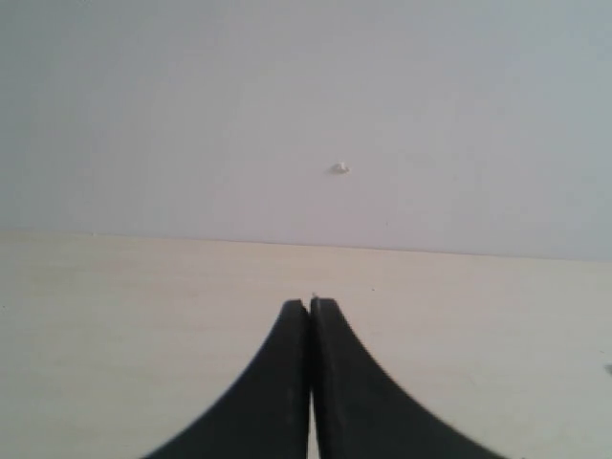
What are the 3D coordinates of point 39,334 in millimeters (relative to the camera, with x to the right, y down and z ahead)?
(-231, 110, 416)

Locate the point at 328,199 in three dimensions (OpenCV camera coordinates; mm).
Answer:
(31, -11, 603)

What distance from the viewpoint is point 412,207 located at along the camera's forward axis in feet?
2.022

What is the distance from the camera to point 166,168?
572mm

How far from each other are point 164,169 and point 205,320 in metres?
0.207

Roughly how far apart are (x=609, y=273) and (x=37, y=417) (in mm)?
695

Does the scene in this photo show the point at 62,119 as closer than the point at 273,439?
No

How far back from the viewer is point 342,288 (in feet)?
1.778

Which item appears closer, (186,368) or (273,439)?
(273,439)

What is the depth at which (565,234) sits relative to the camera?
25.53 inches

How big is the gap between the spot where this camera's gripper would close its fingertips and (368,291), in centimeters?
43.2

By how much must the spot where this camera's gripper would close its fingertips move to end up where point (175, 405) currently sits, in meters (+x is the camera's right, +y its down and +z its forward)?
(-0.098, 0.116, 0.236)

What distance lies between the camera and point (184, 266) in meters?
0.551

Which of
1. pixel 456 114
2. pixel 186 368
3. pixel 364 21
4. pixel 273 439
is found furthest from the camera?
pixel 456 114

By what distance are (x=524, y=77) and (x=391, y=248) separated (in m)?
0.263

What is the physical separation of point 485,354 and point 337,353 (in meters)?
0.420

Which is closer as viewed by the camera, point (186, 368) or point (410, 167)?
point (186, 368)

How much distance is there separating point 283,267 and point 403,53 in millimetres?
284

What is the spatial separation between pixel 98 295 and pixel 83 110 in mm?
210

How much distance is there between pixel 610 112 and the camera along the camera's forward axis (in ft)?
1.877

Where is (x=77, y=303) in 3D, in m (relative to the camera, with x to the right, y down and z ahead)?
(-0.221, 0.093, 0.463)

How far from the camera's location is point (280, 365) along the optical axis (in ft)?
0.277

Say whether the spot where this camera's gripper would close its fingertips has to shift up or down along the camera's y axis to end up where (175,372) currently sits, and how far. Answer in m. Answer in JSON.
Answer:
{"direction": "down", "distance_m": 0.103}

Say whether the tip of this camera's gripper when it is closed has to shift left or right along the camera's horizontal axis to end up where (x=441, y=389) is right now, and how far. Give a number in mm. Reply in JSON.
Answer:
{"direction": "right", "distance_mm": 115}

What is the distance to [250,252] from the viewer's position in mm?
599

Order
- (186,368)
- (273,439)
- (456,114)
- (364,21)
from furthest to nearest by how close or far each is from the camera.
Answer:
(456,114) > (364,21) > (186,368) > (273,439)

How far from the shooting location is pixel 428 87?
0.546 metres
